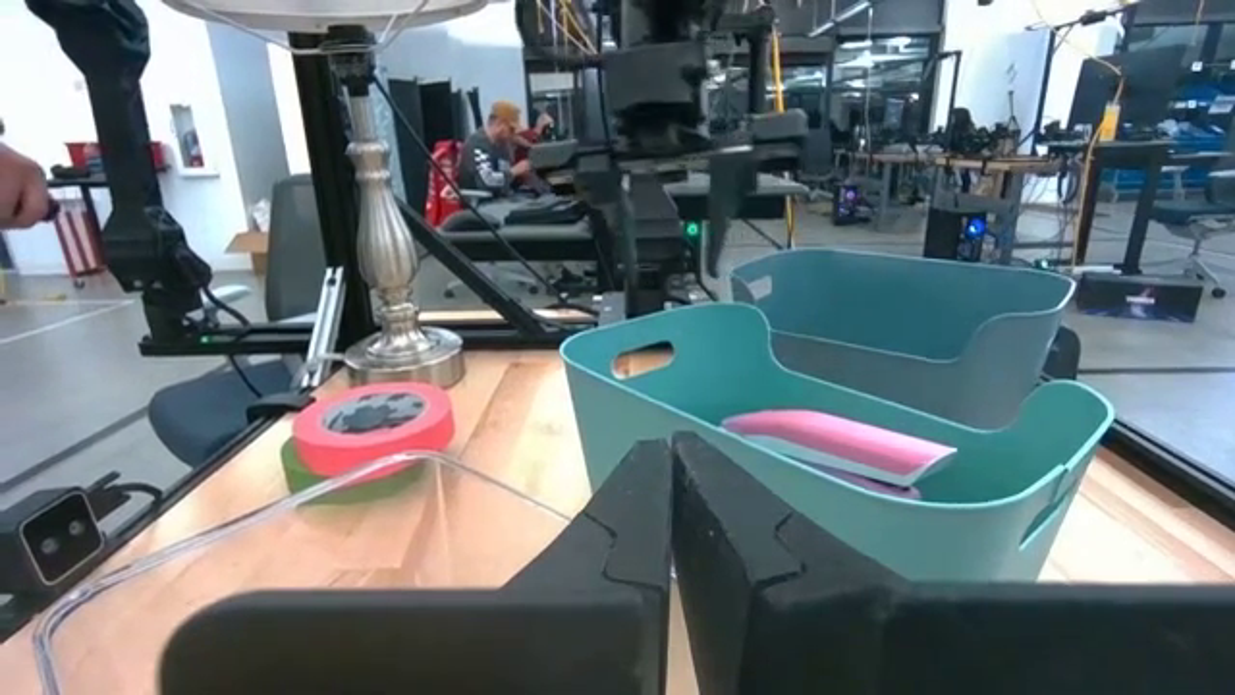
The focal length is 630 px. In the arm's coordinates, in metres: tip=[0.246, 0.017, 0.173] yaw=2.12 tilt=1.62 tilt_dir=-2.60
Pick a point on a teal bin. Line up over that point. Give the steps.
Teal bin: at (971, 533)
Going straight down, the gripper lands: below the picture
Gap right in the picture ~ 0.116 m
Gap up in the picture ~ 0.091 m
Picture right, in the arm's axes = (cos(yaw), sin(yaw)) = (cos(2.12), sin(2.12)) = (-0.522, 0.853)
Picture up, in the arm's axes = (-sin(yaw), cos(yaw)) = (-0.853, -0.522)
Move = gap right * picture right + gap up * picture up = 0.116 * (-0.522, 0.853) + 0.091 * (-0.853, -0.522) = (-0.138, 0.051) m
Target = tip + move = (0.246, 0.017) + (-0.138, 0.051) = (0.108, 0.068) m
Length of the move = sqrt((-0.138)**2 + 0.051**2) = 0.147 m
Lined up already (within 0.02 m)? 0.147 >= 0.02, so no
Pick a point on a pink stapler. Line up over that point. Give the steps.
Pink stapler: at (869, 454)
Going straight down, the gripper lands: below the picture
Gap right in the picture ~ 0.140 m
Gap up in the picture ~ 0.230 m
Picture right, in the arm's axes = (cos(yaw), sin(yaw)) = (cos(2.12), sin(2.12)) = (-0.522, 0.853)
Picture up, in the arm's axes = (-sin(yaw), cos(yaw)) = (-0.853, -0.522)
Move = gap right * picture right + gap up * picture up = 0.140 * (-0.522, 0.853) + 0.230 * (-0.853, -0.522) = (-0.269, -0.001) m
Target = tip + move = (0.246, 0.017) + (-0.269, -0.001) = (-0.023, 0.016) m
Length of the move = sqrt((-0.269)**2 + (-0.001)**2) = 0.269 m
Lined up already (within 0.02 m)? 0.269 >= 0.02, so no
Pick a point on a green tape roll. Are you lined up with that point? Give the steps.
Green tape roll: at (361, 493)
Going straight down, the gripper lands: below the picture
Gap right in the picture ~ -0.196 m
Gap up in the picture ~ 0.305 m
Picture right, in the arm's axes = (cos(yaw), sin(yaw)) = (cos(2.12), sin(2.12)) = (-0.522, 0.853)
Picture up, in the arm's axes = (-sin(yaw), cos(yaw)) = (-0.853, -0.522)
Move = gap right * picture right + gap up * picture up = -0.196 * (-0.522, 0.853) + 0.305 * (-0.853, -0.522) = (-0.158, -0.326) m
Target = tip + move = (0.246, 0.017) + (-0.158, -0.326) = (0.088, -0.309) m
Length of the move = sqrt((-0.158)**2 + (-0.326)**2) = 0.362 m
Lined up (within 0.02 m)? 0.362 >= 0.02, so no
